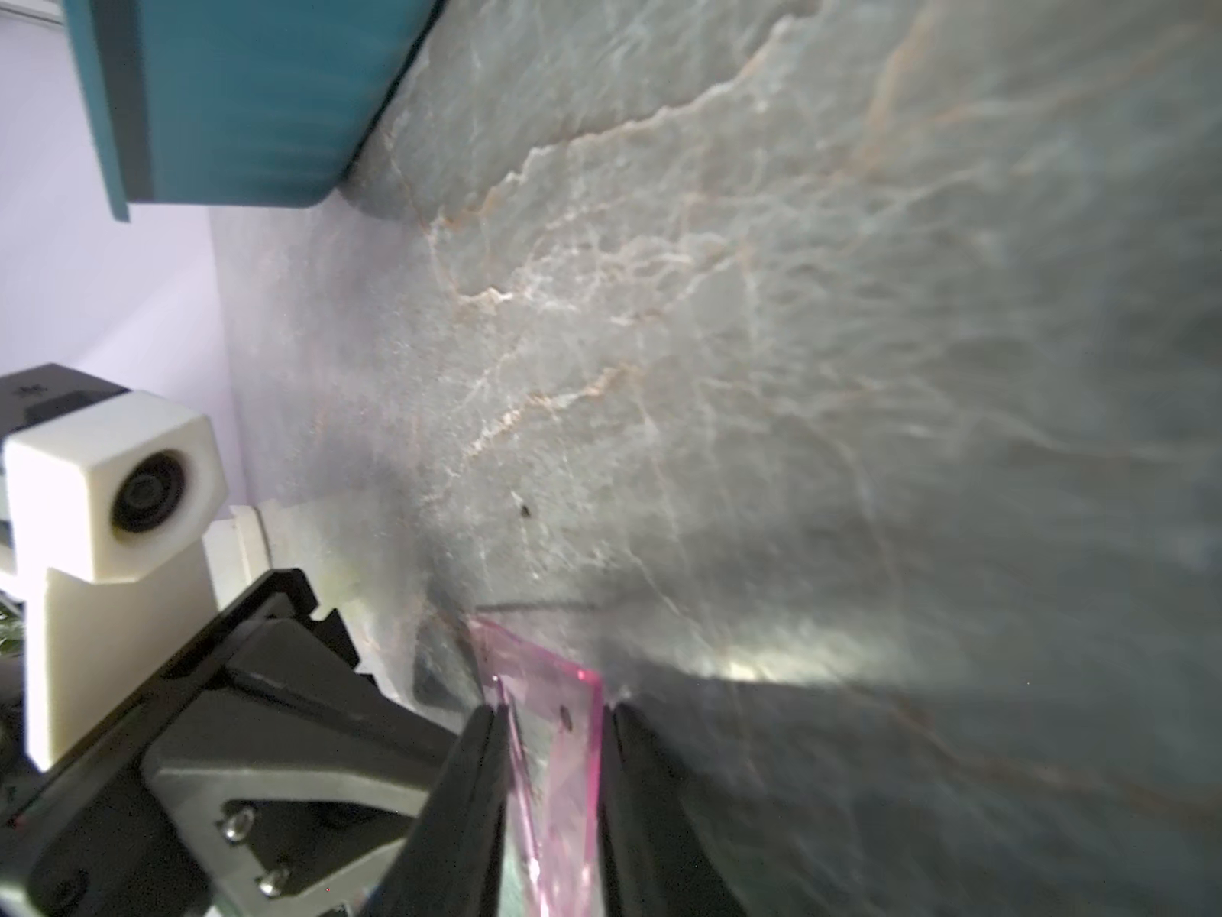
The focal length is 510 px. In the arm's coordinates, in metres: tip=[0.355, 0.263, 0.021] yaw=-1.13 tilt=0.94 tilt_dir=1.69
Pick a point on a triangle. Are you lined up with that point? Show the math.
Triangle: pixel (557, 760)
Going straight down, the gripper lands at: (597, 711)
Offset right in the picture ≈ -0.013 m
Offset up in the picture ≈ -0.020 m
Picture right, in the arm's axes = (cos(yaw), sin(yaw)) = (cos(-1.13), sin(-1.13)) = (0.427, -0.904)
Picture up, in the arm's axes = (-sin(yaw), cos(yaw)) = (0.904, 0.427)
Move = offset right × picture right + offset up × picture up = -0.013 × (0.427, -0.904) + (-0.020) × (0.904, 0.427) = (-0.024, 0.003) m
Goal = tip + move = (0.355, 0.263) + (-0.024, 0.003) = (0.331, 0.266) m
Distance to move = √((-0.024)² + 0.003²) = 0.024 m
Lined up (within 0.02 m)? 0.024 ≥ 0.02, so no
